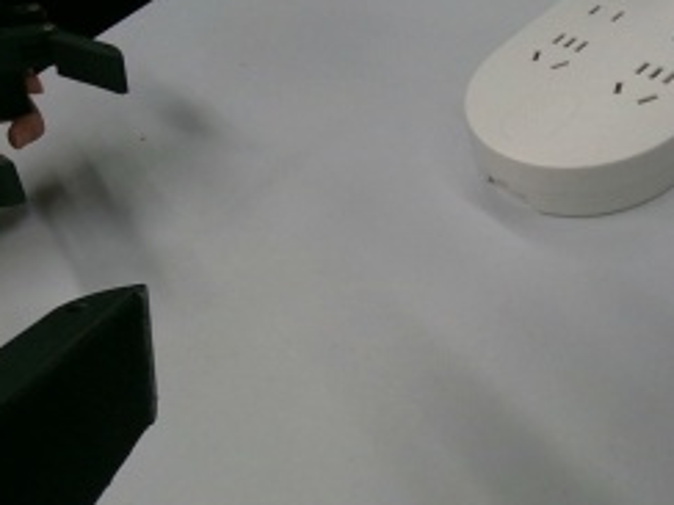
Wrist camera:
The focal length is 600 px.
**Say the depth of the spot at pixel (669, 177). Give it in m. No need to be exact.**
0.23 m from the camera.

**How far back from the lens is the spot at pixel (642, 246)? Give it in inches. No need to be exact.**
It's about 9 in away.

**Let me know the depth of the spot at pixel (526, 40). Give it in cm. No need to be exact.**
About 27 cm.

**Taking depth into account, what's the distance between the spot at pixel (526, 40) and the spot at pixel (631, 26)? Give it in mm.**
Roughly 45 mm.

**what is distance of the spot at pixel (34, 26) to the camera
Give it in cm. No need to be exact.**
Looks like 33 cm.

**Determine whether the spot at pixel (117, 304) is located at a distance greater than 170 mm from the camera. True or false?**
false

